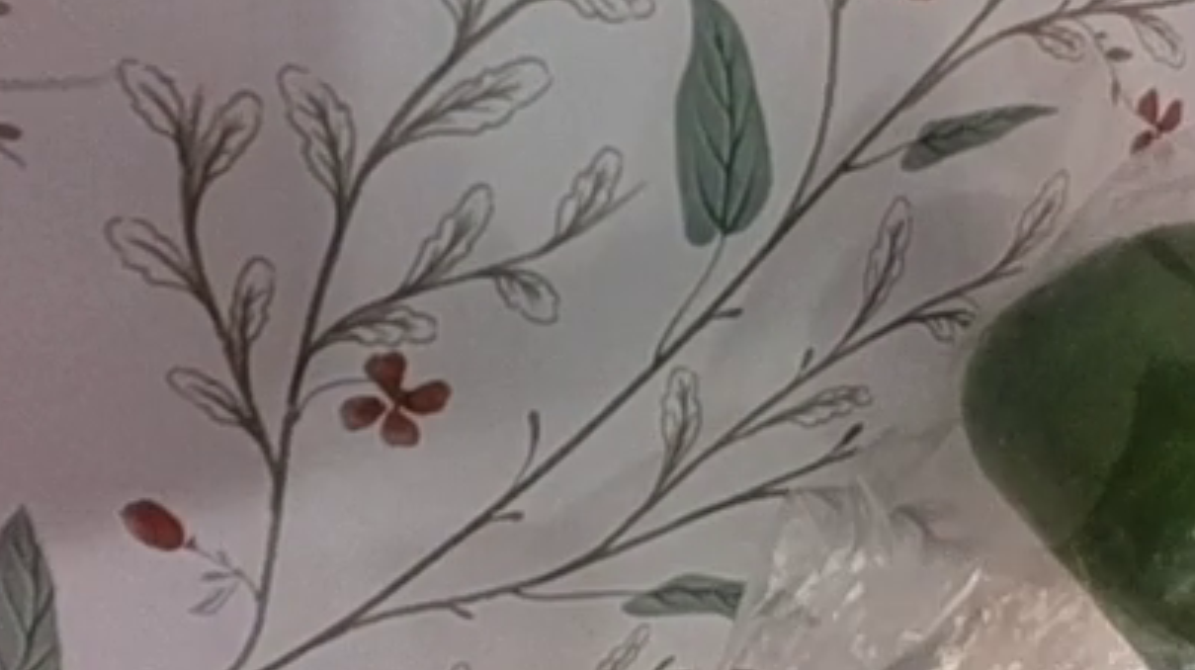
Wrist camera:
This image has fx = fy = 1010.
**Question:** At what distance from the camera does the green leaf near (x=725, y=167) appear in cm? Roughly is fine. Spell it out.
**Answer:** twelve centimetres

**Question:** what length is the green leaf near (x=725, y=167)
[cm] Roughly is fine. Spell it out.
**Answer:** three centimetres

